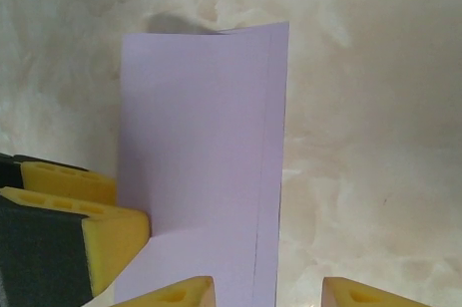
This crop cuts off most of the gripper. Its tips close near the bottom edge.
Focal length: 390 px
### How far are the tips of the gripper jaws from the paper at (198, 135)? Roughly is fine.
0.11 meters

